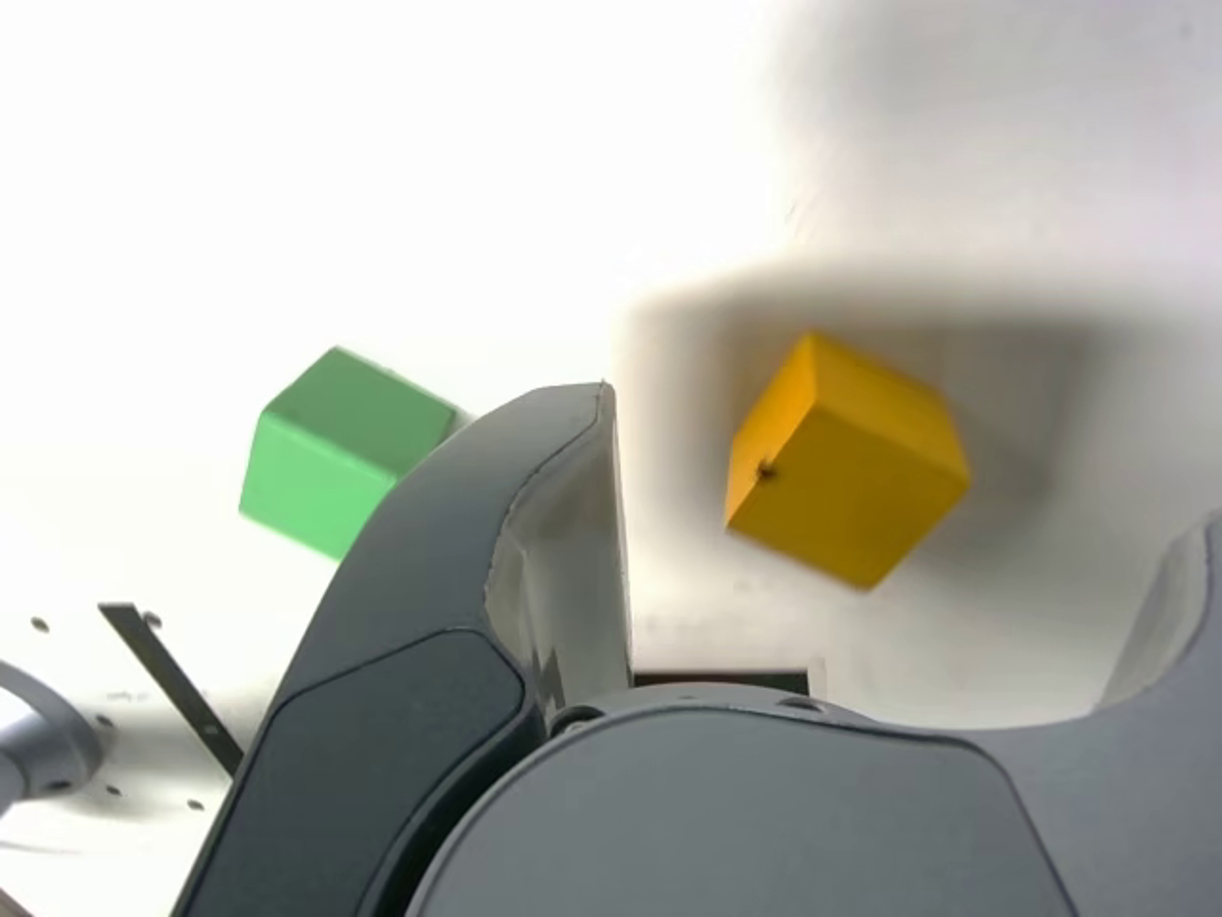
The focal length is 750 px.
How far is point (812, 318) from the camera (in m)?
0.188
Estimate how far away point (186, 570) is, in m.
0.290
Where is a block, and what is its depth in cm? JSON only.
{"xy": [846, 457], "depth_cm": 16.2}
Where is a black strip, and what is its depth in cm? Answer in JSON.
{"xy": [125, 619], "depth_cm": 31.5}
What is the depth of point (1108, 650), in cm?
22.8
